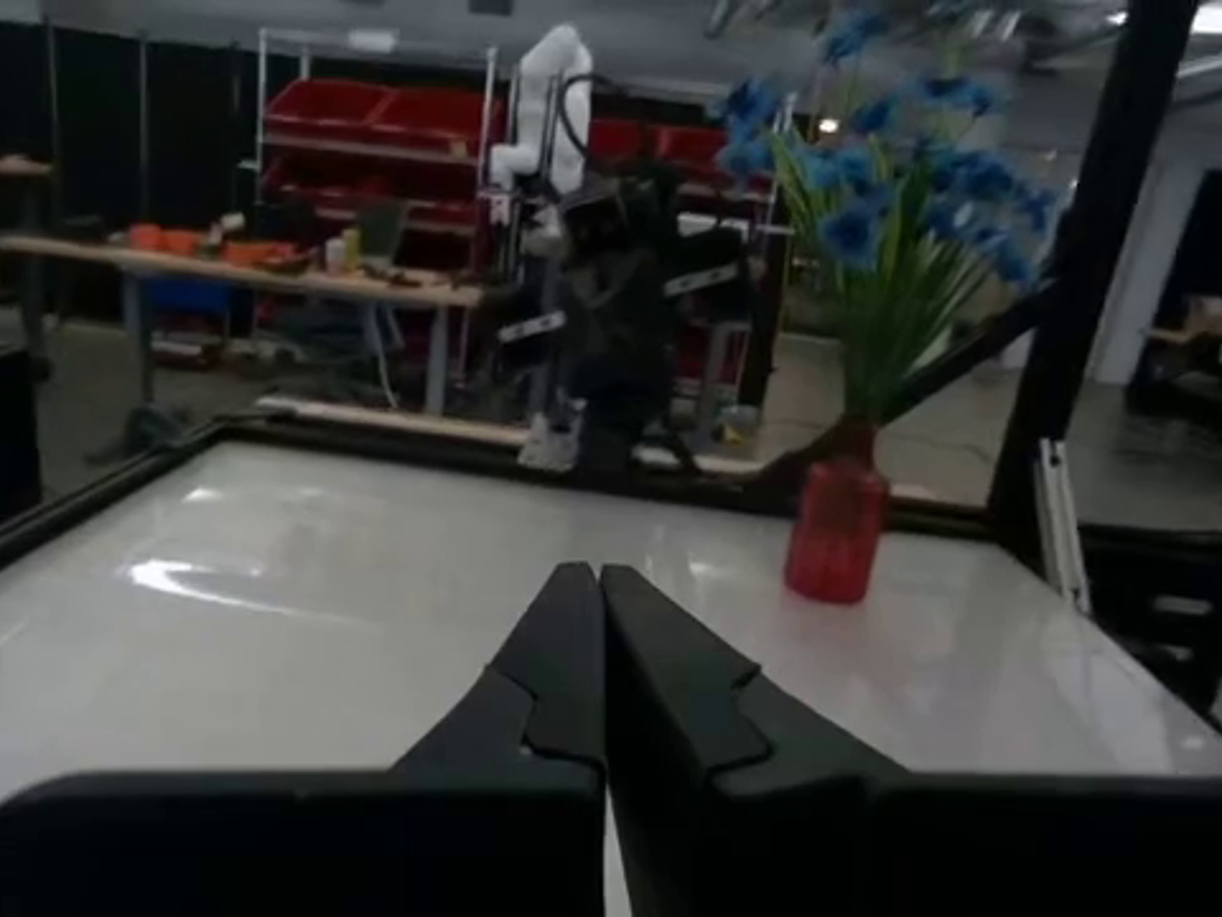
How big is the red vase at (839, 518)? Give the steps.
Real size ~ 12.9 cm
Edge pixels: (820, 598), (863, 423)
Apparent size = sqrt((863 - 820)**2 + (598 - 423)**2) = 180 px
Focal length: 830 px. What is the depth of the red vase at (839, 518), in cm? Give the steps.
Distance from the camera = focal length * real size / apparent size = 830 * 12.9 / 180 = 59.5 cm
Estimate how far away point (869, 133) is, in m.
0.475
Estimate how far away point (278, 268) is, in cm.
298.4
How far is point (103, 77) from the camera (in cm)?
426.9
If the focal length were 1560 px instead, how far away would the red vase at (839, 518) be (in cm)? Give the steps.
Distance from the camera = focal length * real size / apparent size = 1560 * 12.9 / 180 = 111.8 cm
